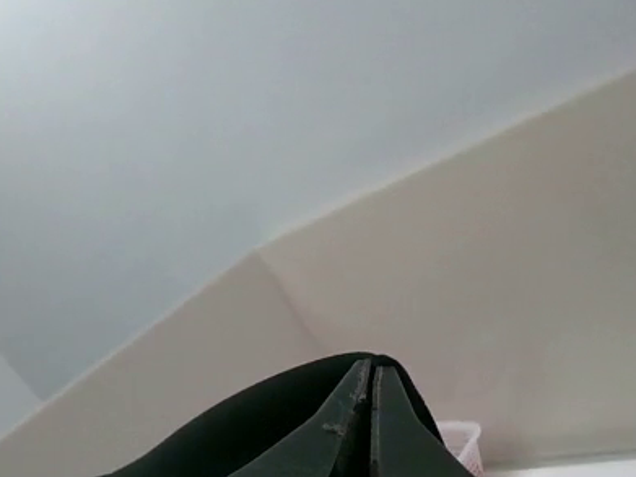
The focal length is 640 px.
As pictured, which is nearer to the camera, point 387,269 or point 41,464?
point 41,464

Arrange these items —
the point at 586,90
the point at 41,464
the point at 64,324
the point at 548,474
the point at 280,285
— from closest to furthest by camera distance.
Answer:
the point at 586,90 → the point at 41,464 → the point at 548,474 → the point at 280,285 → the point at 64,324

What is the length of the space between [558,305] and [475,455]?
31.9 cm

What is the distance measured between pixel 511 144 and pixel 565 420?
1.567ft

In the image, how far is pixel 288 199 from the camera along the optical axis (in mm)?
1179

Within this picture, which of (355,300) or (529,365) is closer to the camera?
(529,365)

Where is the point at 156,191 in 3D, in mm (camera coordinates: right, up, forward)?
(-321, 92, 1356)

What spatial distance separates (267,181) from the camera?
1185 millimetres

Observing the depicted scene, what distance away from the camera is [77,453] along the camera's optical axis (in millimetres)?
911

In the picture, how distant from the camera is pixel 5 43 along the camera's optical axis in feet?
4.577

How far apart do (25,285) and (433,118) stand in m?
1.328

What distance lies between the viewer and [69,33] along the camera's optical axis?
128.6 centimetres

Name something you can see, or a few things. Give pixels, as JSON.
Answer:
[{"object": "black cloth", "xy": [257, 419]}]

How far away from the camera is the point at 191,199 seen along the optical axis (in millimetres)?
1316

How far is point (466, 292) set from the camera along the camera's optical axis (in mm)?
976

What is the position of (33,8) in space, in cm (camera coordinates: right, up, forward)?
(-53.0, 42.8, 130.9)

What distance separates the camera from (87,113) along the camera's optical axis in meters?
1.360

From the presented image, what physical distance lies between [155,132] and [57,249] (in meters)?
0.547
